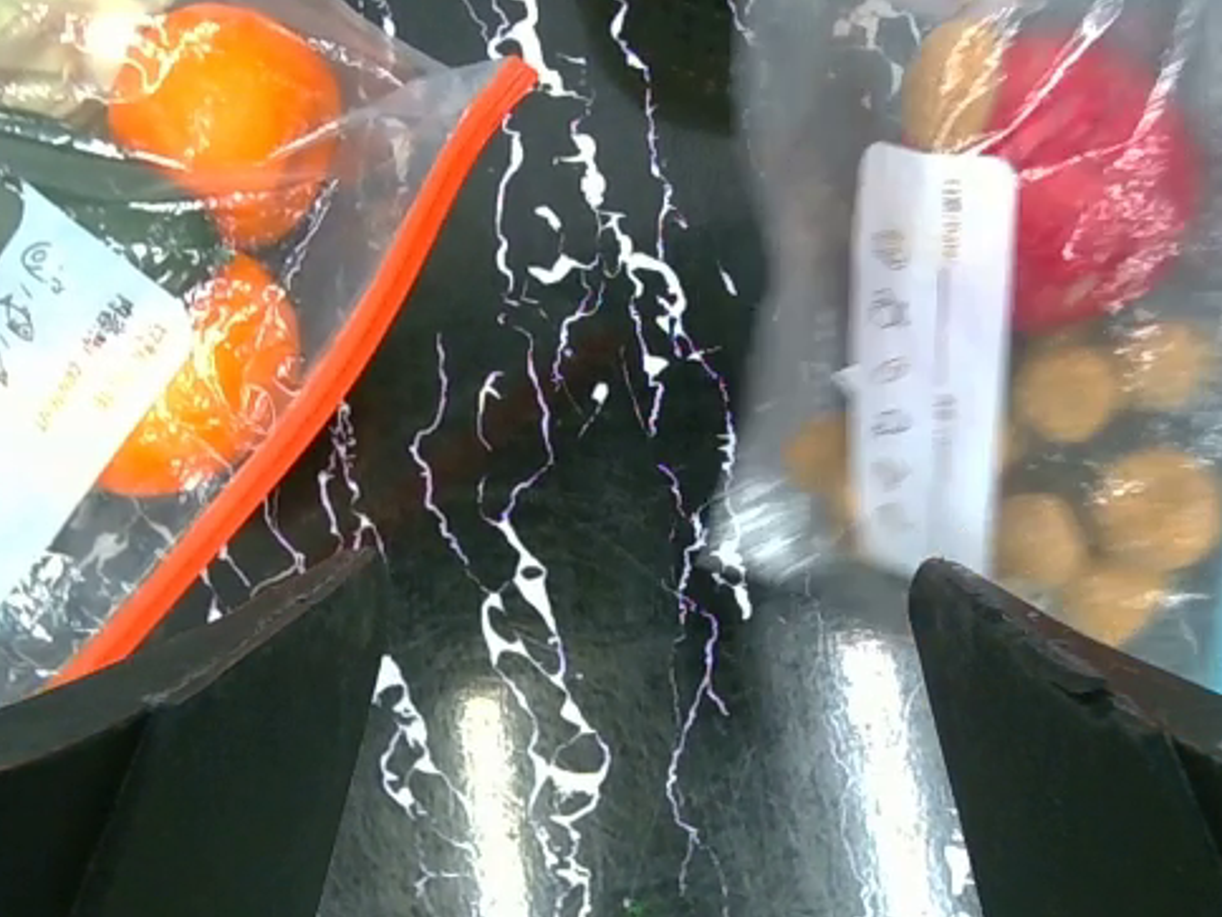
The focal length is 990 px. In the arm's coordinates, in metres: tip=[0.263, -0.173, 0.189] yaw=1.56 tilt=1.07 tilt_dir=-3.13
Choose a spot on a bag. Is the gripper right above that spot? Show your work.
Bag: at (1054, 365)
Spot straight below the gripper: (675, 633)
Offset right in the image ~ 0.083 m
Offset up in the image ~ 0.052 m
Image right, in the arm's axes = (cos(yaw), sin(yaw)) = (cos(1.56), sin(1.56)) = (0.011, 1.000)
Image up, in the arm's axes = (-sin(yaw), cos(yaw)) = (-1.000, 0.011)
Move = offset right * image right + offset up * image up = 0.083 * (0.011, 1.000) + 0.052 * (-1.000, 0.011) = (-0.051, 0.084) m
Goal = tip + move = (0.263, -0.173) + (-0.051, 0.084) = (0.212, -0.089) m
Distance to move = sqrt((-0.051)**2 + 0.084**2) = 0.098 m
Lined up (within 0.02 m)? 0.098 >= 0.02, so no
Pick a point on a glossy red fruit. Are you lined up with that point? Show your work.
Glossy red fruit: at (1099, 147)
Spot straight below the gripper: (675, 633)
Offset right in the image ~ 0.085 m
Offset up in the image ~ 0.088 m
Image right, in the arm's axes = (cos(yaw), sin(yaw)) = (cos(1.56), sin(1.56)) = (0.011, 1.000)
Image up, in the arm's axes = (-sin(yaw), cos(yaw)) = (-1.000, 0.011)
Move = offset right * image right + offset up * image up = 0.085 * (0.011, 1.000) + 0.088 * (-1.000, 0.011) = (-0.087, 0.086) m
Goal = tip + move = (0.263, -0.173) + (-0.087, 0.086) = (0.176, -0.087) m
Distance to move = sqrt((-0.087)**2 + 0.086**2) = 0.122 m
Lined up (within 0.02 m)? 0.122 >= 0.02, so no
